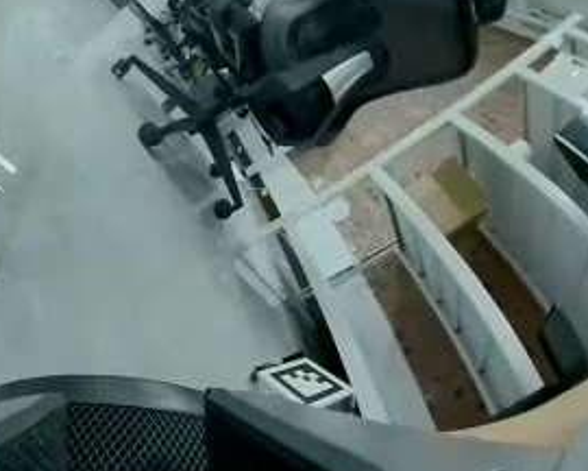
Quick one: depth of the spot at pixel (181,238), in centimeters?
approximately 69.3 centimeters
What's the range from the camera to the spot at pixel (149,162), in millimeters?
approximately 754 millimeters
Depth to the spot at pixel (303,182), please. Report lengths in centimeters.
approximately 257.7 centimeters
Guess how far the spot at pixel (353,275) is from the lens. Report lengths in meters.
approximately 1.900 meters
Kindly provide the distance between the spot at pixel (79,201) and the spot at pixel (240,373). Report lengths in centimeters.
approximately 45.2 centimeters
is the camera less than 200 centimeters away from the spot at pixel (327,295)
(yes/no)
yes
